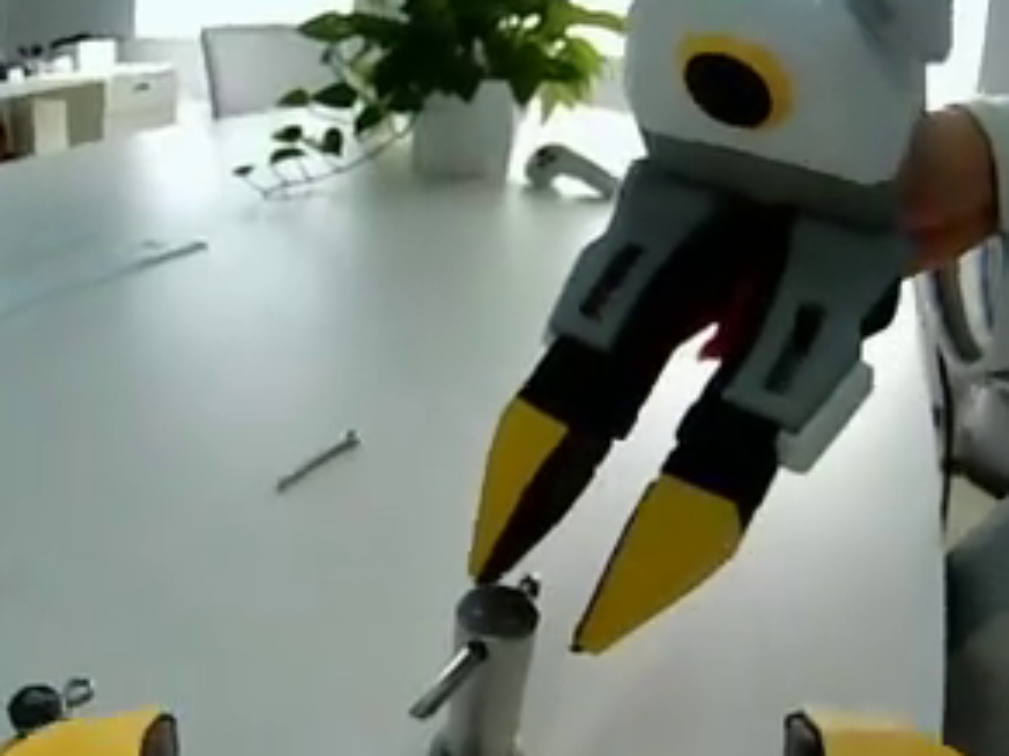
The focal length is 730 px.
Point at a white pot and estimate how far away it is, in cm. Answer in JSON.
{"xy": [466, 140], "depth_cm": 86.4}
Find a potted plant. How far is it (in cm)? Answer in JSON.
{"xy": [466, 29], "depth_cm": 79.3}
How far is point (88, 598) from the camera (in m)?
0.233
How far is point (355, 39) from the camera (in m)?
0.773
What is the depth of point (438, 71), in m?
0.772
